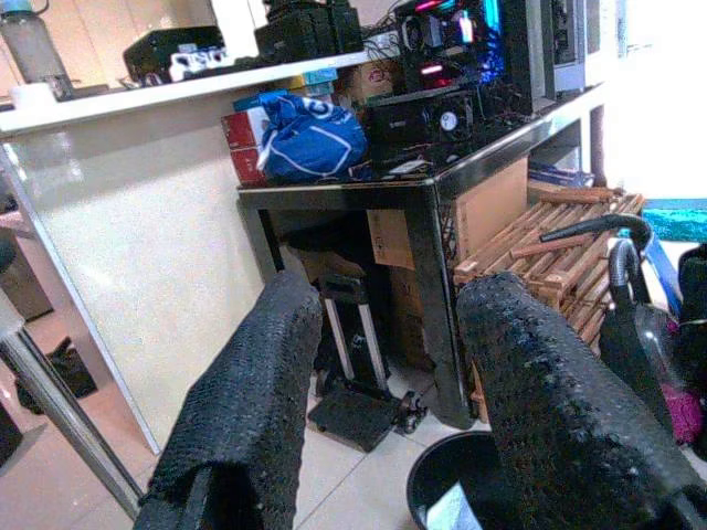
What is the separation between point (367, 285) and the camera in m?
1.154

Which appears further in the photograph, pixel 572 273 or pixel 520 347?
pixel 572 273

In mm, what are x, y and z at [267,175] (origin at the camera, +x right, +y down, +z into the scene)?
(-245, -241, 1264)

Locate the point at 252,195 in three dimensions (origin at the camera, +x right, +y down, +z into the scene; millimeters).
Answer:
(-297, -186, 1300)

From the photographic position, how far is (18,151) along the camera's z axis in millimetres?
1021

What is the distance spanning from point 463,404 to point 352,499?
33.6cm

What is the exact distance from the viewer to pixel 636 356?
90.9 centimetres

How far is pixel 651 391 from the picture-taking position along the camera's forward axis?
895 mm

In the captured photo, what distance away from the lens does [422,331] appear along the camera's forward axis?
1235mm

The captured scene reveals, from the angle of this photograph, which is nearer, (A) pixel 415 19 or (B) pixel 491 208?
(B) pixel 491 208

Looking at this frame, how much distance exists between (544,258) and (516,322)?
92.8cm

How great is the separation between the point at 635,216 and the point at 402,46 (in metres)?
0.856

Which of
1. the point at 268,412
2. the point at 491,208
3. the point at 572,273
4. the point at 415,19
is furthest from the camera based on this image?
the point at 415,19

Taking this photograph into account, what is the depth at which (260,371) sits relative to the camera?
2.64 inches

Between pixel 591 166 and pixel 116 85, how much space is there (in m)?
1.681

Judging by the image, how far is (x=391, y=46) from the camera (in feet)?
4.878

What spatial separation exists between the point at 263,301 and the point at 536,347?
51 mm

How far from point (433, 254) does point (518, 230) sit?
272 mm

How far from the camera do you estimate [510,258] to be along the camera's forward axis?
962 mm

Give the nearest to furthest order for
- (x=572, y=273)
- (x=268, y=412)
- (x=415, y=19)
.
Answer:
(x=268, y=412) → (x=572, y=273) → (x=415, y=19)

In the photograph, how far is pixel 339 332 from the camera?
1.189m

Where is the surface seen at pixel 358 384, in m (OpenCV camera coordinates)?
(0.013, 0.345, 1.219)

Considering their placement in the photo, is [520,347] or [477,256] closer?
[520,347]
